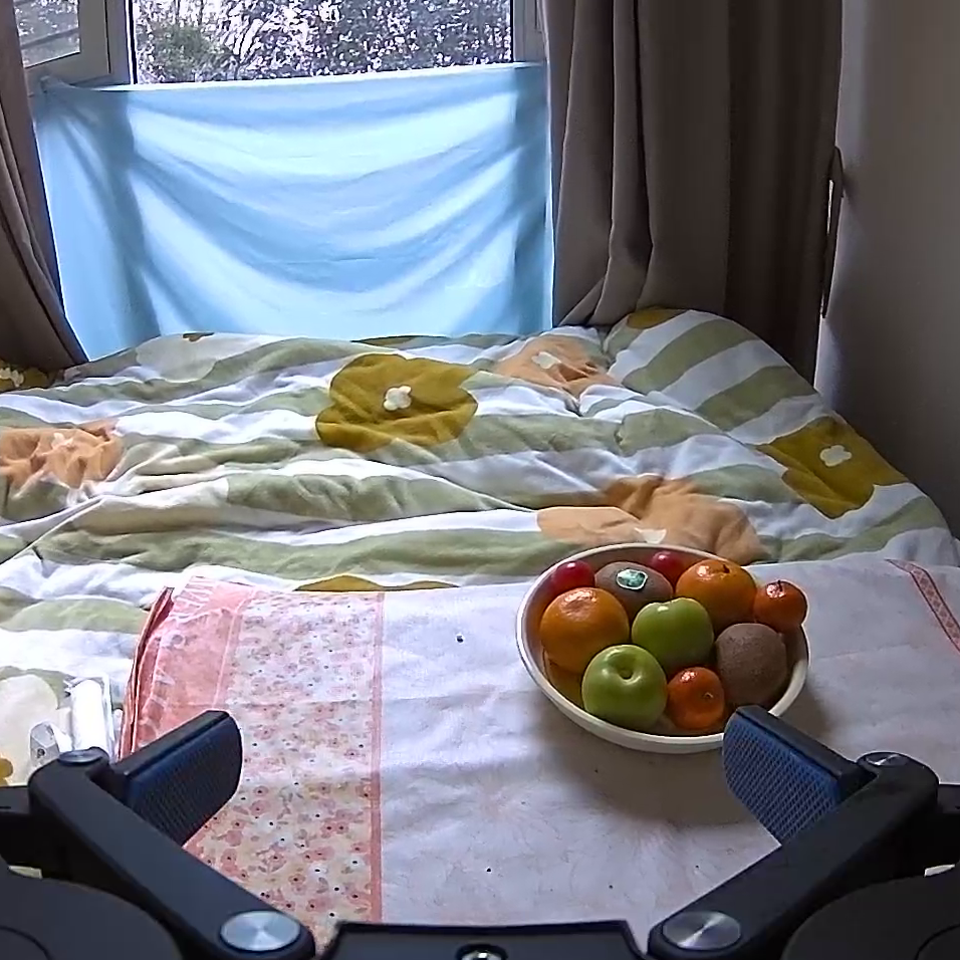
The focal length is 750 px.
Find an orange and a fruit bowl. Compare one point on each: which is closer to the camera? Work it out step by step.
Orange: at (584, 622), depth ~ 47.9 cm
Fruit bowl: at (641, 553), depth ~ 56.9 cm
Depths: 47.9 < 56.9
Closer: orange
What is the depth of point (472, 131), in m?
1.456
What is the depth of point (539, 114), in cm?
143.6
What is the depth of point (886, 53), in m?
1.067
